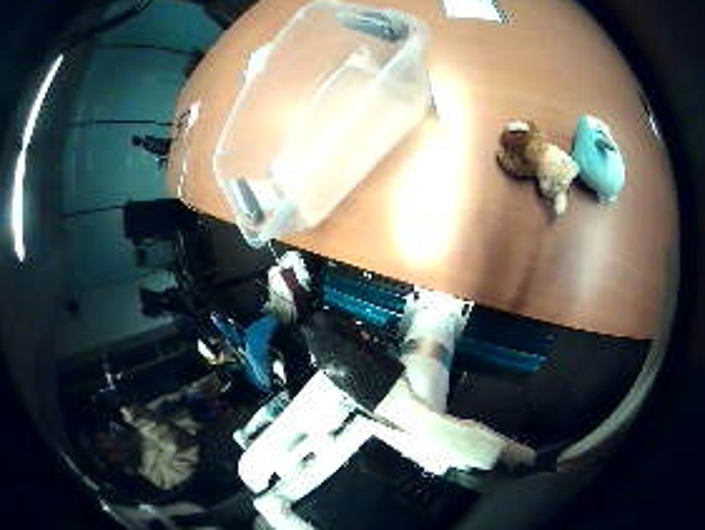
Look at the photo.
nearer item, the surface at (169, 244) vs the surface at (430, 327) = The surface at (430, 327).
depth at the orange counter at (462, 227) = 0.310 m.
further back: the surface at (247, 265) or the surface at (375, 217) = The surface at (247, 265).
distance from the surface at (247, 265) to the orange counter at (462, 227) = 2.386 m.
